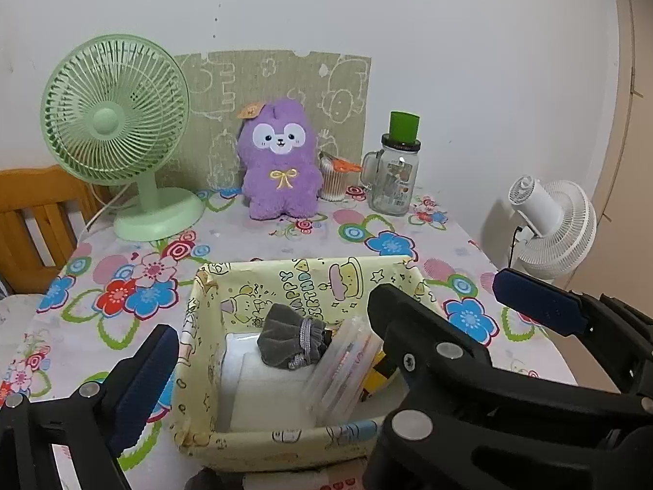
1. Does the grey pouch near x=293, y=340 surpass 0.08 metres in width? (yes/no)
no
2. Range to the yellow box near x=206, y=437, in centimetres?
13.2 centimetres
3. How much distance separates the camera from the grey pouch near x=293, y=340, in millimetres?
236 millimetres
